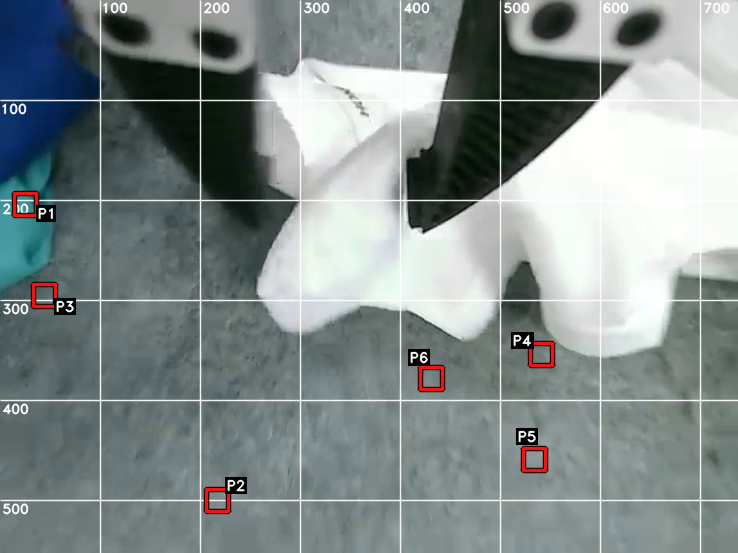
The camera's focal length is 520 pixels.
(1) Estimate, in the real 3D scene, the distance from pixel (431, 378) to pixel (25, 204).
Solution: About 15.0 cm
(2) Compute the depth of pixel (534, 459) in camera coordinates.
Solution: About 18.3 cm
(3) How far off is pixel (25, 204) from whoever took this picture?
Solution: About 17.4 cm
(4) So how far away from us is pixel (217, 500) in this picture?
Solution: About 17.4 cm
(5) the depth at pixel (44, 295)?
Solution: About 18.9 cm
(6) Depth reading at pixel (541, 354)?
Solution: About 19.4 cm
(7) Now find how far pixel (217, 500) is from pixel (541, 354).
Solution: About 12.4 cm
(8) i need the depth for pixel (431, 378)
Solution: About 18.8 cm
